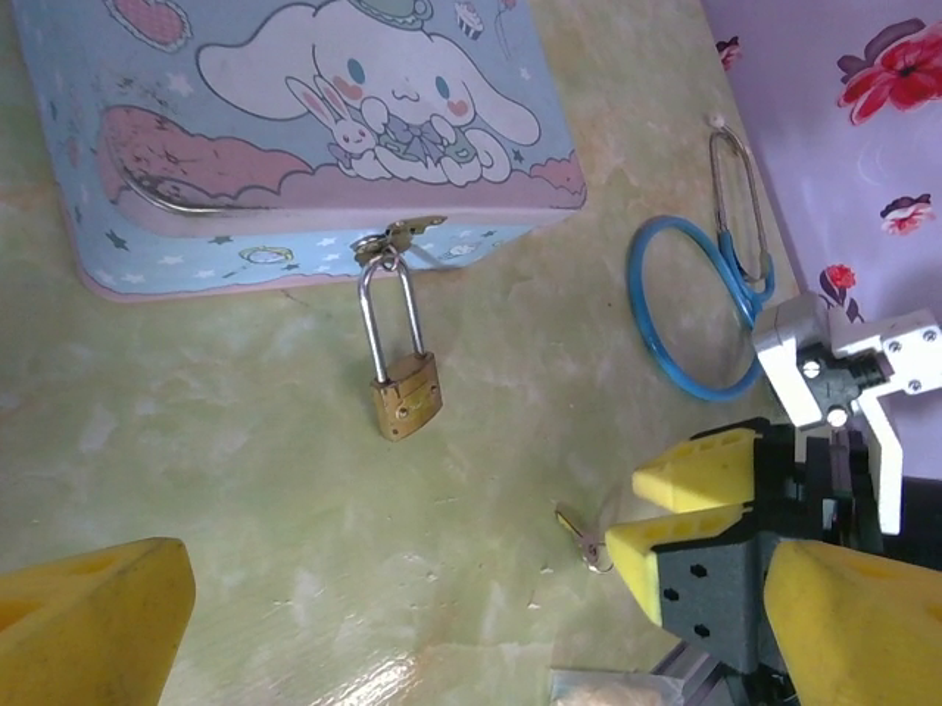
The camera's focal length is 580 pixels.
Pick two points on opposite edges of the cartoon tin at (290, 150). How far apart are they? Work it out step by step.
Physical size ~ 18.3 cm
Endpoints: (49, 150), (574, 150)
Size in pixels = 574 - 49 = 525 px
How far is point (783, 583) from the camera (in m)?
0.09
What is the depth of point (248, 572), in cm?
18.9
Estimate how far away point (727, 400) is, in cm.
43.3
